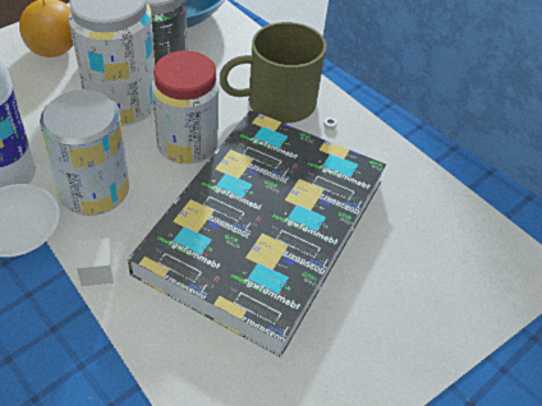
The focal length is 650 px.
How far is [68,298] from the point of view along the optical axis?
0.585m

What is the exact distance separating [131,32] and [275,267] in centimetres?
27.2

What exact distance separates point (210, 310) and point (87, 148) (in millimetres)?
180

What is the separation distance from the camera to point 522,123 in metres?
0.999

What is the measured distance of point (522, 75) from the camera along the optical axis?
3.139 feet

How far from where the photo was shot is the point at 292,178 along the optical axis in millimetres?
659

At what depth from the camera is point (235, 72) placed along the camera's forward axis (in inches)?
31.50

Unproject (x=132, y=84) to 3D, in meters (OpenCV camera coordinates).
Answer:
(-0.148, -0.126, 0.680)

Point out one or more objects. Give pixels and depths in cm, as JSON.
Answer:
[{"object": "can", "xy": [86, 151], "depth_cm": 56.9}, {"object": "bowl", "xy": [13, 220], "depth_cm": 62.8}, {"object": "book", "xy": [258, 229], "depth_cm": 61.5}, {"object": "mug", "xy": [279, 82], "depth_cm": 70.2}]

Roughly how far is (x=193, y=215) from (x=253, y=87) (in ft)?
0.620

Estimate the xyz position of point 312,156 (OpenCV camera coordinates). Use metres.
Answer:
(0.041, -0.048, 0.679)

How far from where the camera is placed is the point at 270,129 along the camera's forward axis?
700 millimetres

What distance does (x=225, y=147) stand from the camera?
67.9 centimetres

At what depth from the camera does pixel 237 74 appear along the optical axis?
797mm
